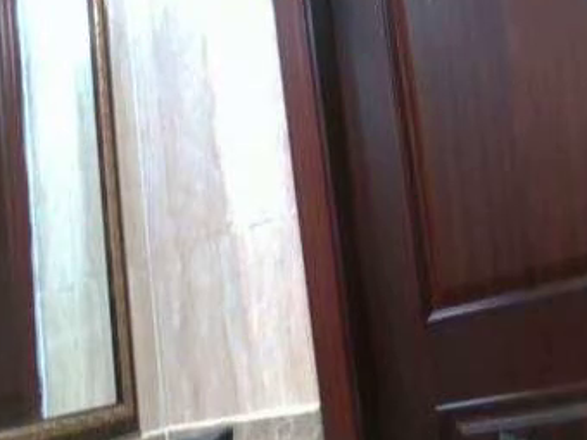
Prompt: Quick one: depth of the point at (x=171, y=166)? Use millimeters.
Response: Around 1280 millimeters.

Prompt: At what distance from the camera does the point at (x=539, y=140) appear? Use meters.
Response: 1.017 meters, roughly.

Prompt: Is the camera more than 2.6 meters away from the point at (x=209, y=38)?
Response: No.

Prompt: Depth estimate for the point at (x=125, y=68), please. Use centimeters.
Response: It's about 135.3 centimeters away.

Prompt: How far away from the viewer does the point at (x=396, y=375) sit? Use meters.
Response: It's 1.097 meters away.

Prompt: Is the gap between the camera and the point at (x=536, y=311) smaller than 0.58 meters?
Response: No.

